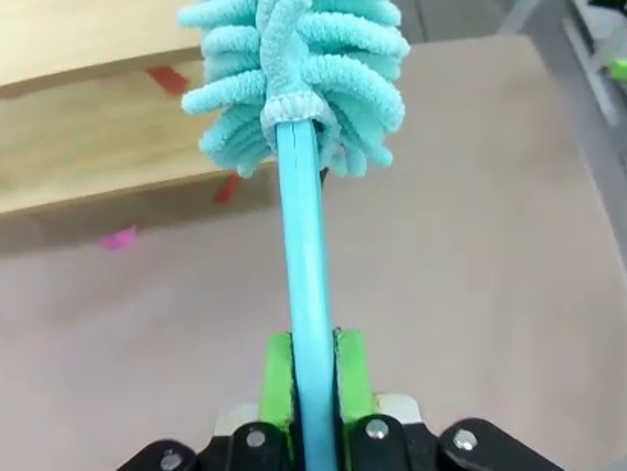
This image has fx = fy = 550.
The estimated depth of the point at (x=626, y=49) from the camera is 195 cm.
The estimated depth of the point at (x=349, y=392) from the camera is 12 cm.
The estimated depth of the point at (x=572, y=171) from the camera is 71 cm.
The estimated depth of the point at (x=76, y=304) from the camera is 56 cm.
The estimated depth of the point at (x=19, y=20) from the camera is 28 cm.
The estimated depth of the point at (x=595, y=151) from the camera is 193 cm.
